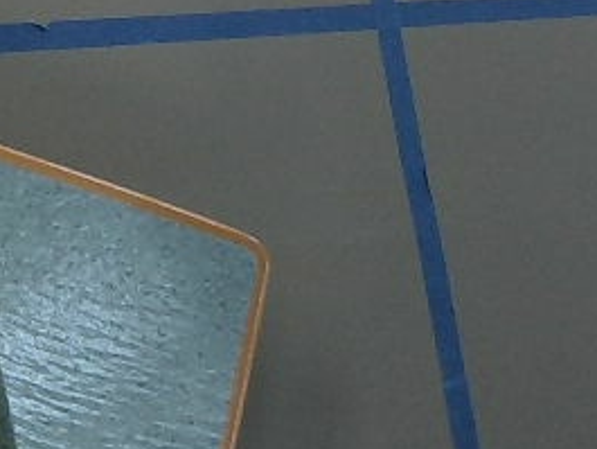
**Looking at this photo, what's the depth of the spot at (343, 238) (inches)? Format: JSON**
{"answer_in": 15.3}

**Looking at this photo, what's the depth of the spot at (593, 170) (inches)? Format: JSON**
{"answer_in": 17.3}

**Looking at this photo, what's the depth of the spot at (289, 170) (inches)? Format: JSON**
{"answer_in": 15.0}

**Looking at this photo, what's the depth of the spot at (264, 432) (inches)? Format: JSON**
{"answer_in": 14.5}

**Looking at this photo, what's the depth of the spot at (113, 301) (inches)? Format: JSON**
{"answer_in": 11.5}

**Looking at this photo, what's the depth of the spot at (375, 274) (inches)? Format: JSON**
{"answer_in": 15.4}

